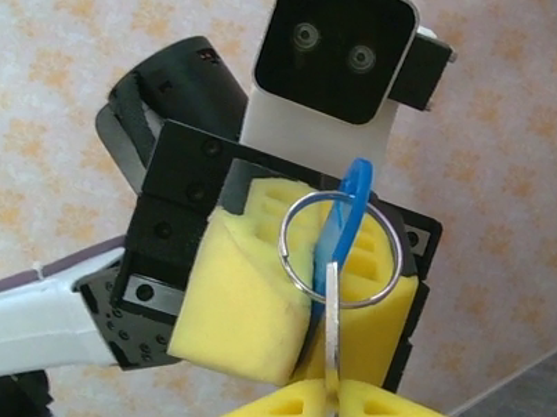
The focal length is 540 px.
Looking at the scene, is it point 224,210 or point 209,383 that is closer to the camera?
point 224,210

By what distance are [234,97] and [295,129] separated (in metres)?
0.089

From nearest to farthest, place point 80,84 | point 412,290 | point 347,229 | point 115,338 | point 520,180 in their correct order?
point 347,229 → point 412,290 → point 115,338 → point 80,84 → point 520,180

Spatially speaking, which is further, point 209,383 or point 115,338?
point 209,383

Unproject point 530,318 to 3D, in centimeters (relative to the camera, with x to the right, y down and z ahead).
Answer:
(38.6, 16.9, 79.3)

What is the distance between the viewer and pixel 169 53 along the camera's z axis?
0.796ft

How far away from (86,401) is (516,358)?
62.7 centimetres

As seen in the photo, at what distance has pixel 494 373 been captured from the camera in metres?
0.799

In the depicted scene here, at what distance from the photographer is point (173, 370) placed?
2.513ft

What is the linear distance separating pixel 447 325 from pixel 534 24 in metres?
0.458

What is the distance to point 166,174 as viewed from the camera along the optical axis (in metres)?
0.173

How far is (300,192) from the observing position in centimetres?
14.9

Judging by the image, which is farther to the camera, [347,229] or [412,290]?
[412,290]

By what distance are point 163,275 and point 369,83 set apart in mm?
92

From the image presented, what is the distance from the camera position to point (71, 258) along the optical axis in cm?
37.8

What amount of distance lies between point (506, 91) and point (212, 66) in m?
0.621

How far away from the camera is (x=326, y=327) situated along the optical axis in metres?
0.093

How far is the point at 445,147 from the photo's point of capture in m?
0.753

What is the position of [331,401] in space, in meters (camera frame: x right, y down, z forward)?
(0.008, 0.029, 0.081)

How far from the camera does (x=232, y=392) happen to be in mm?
775

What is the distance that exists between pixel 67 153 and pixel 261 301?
680mm

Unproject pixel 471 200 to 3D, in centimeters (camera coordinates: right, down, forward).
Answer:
(28.3, -1.1, 76.6)

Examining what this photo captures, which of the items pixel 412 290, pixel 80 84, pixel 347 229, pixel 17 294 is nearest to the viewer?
pixel 347 229
